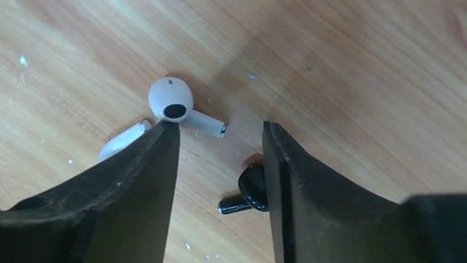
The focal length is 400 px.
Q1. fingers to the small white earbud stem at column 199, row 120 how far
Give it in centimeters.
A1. ~1 centimeter

